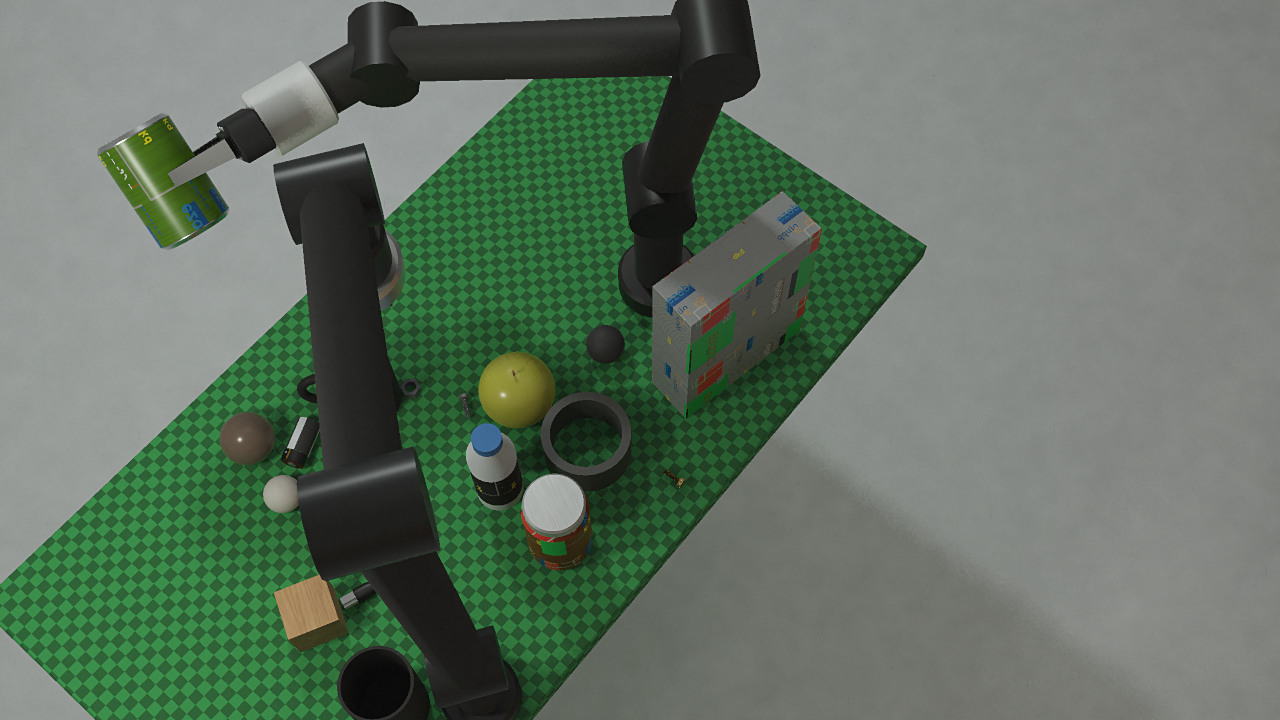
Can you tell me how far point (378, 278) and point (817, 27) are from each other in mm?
1731

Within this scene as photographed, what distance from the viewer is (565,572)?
1413 millimetres

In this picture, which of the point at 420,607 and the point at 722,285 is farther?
the point at 722,285

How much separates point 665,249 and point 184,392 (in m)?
1.17

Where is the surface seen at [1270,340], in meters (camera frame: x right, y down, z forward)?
(1.071, -0.033, 2.319)

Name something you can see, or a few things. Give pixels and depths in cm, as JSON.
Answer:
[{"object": "battery", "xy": [300, 443], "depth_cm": 145.1}, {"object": "box", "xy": [732, 303], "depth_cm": 132.0}]

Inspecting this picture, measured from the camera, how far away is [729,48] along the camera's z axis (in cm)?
114.1

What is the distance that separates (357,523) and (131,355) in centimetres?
174.7

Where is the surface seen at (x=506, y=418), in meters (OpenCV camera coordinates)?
(-0.140, 0.062, 1.436)

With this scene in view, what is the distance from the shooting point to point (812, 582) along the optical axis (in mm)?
2139

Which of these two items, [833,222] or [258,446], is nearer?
[258,446]

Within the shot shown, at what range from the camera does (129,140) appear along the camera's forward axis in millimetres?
1233

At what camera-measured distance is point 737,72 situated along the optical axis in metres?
1.16

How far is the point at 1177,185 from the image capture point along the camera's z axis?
2456 millimetres

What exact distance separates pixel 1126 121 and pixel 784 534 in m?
1.04

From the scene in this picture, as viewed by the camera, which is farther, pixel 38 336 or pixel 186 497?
pixel 38 336

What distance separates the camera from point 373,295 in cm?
87.9

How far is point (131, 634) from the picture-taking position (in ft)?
4.55
